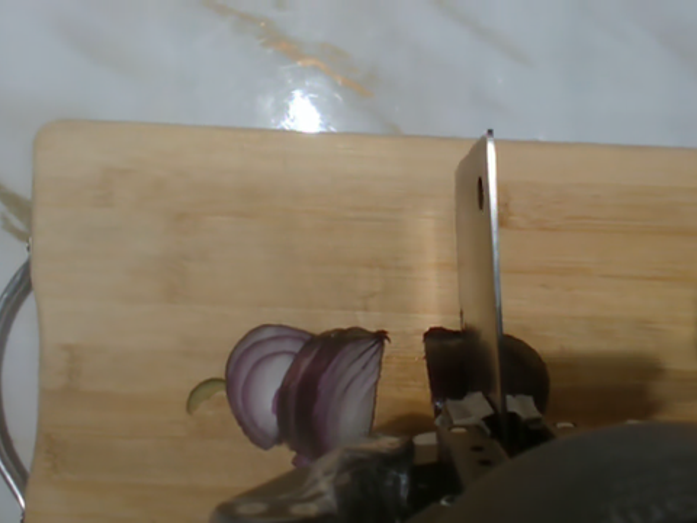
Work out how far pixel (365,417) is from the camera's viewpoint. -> 281mm
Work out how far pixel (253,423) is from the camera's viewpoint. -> 282mm
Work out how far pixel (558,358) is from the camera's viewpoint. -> 286mm
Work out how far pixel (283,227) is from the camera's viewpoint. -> 289mm
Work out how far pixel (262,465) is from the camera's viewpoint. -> 291mm
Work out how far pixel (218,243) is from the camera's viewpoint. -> 290mm
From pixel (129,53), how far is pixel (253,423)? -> 177mm
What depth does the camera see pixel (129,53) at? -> 309mm
